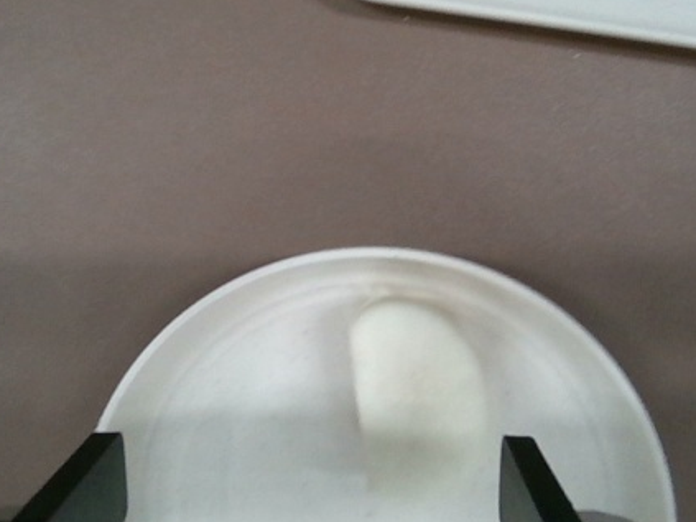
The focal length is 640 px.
Input: How far does the plate at 257,521 sit from the gripper fingertips?
A. 8 cm
B. 4 cm
Output: A. 8 cm
